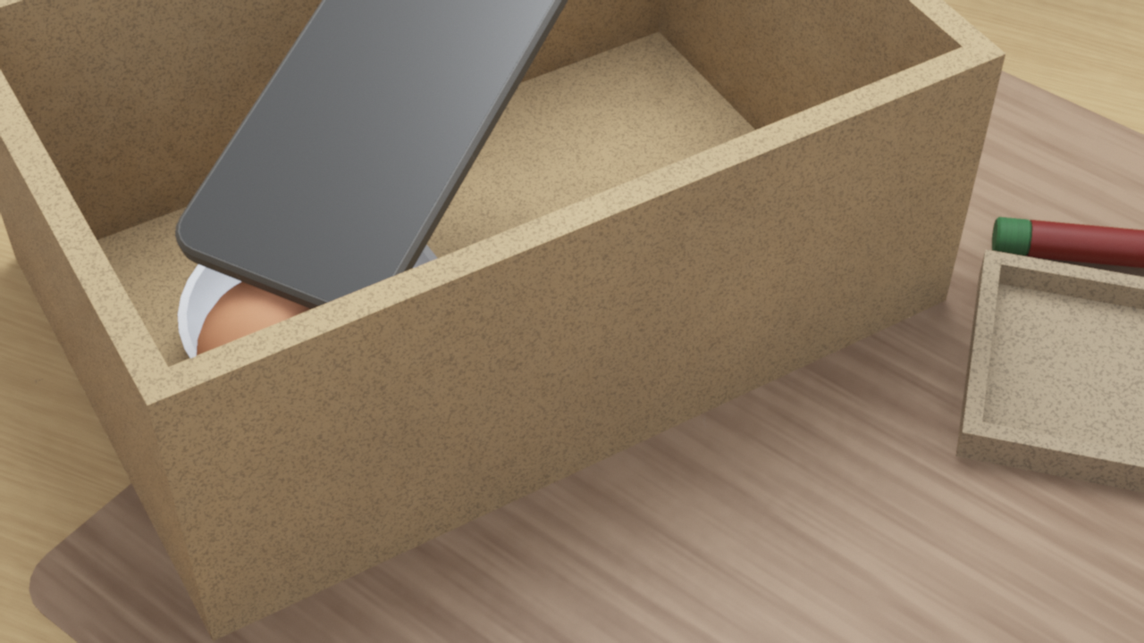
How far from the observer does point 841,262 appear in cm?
60.5

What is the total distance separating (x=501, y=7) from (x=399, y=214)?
87 mm

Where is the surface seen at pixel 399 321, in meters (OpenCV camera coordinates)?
(-0.050, 0.000, 0.502)

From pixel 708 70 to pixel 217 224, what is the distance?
265 millimetres

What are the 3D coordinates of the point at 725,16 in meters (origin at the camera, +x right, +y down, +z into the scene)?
(0.063, -0.125, 0.708)

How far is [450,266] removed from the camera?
506mm

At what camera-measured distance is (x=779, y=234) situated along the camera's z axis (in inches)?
22.60

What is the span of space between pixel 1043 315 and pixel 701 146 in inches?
6.13

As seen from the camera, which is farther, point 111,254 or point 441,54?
point 111,254

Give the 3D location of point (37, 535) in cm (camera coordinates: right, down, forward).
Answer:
(-18.2, 7.3, 58.8)

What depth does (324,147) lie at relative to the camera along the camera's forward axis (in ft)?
1.847

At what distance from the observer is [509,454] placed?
0.577 metres

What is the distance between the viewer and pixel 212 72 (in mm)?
652

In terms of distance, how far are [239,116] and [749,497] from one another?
0.248 meters

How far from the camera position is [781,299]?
0.601 m

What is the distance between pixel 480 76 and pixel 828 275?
0.463 ft

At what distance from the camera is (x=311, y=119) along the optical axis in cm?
56.9

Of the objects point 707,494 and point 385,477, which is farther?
point 707,494

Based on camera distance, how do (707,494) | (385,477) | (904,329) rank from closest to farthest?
(385,477) → (707,494) → (904,329)

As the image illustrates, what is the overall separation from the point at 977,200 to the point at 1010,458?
13.5 cm

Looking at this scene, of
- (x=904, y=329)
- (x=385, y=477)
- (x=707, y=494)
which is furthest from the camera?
(x=904, y=329)

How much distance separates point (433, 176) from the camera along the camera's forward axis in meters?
0.554
